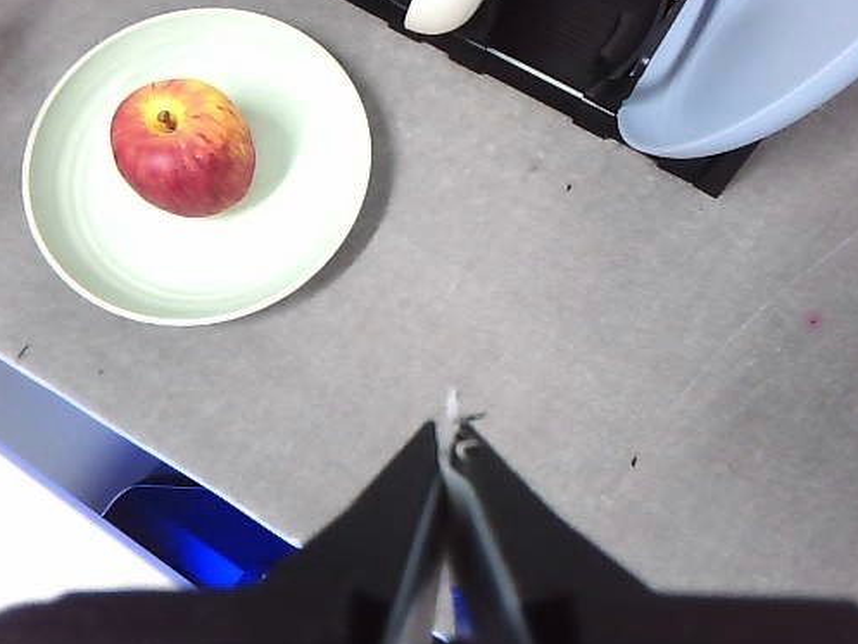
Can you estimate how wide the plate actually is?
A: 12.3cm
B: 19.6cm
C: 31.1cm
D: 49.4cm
B
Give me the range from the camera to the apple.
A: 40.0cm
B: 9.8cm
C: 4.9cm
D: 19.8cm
A
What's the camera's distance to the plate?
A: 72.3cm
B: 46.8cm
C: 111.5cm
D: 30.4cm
B
